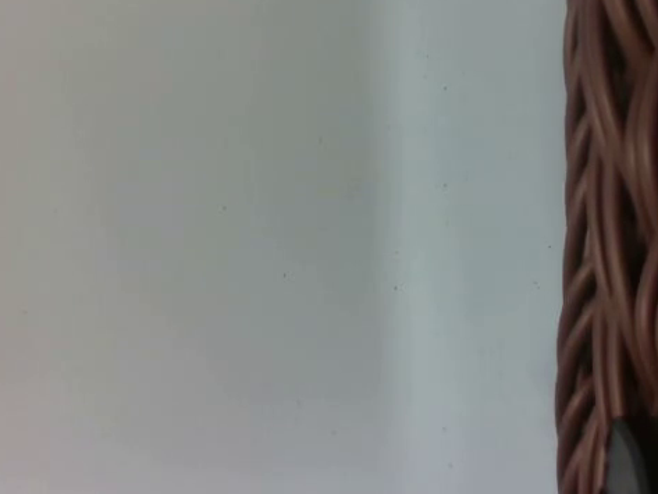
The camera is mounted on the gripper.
Tell me the distance from the viewpoint to the surface at [110, 354].
[A] 4.1 inches
[B] 7.6 inches
[C] 2.2 inches
[D] 14.1 inches
D
Looking at this photo, what's the depth of the surface at [41, 379]?
[A] 8.7 inches
[B] 13.7 inches
B
Camera distance of the surface at [77, 240]?
[A] 13.9 inches
[B] 26.4 inches
A
40 inches: is the surface at [256, 388] farther than that from the camera?
[A] No
[B] Yes
A
Depth ordering question: the surface at [178, 152] in front of the surface at [536, 98] relative to the camera?
[A] Yes
[B] No
A
Checking: how far is the surface at [369, 182] from my camera right now?
[A] 15.9 inches
[B] 26.8 inches
A
Roughly how far is the surface at [536, 98] from the surface at [369, 182] in the actual scene?
[A] 4.2 inches
[B] 2.5 inches
A
